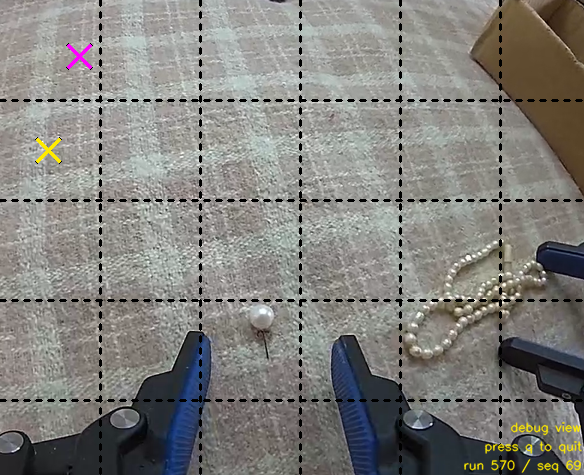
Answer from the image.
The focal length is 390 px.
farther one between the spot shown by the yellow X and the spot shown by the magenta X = The spot shown by the magenta X
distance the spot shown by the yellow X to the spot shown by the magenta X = 5.9 cm
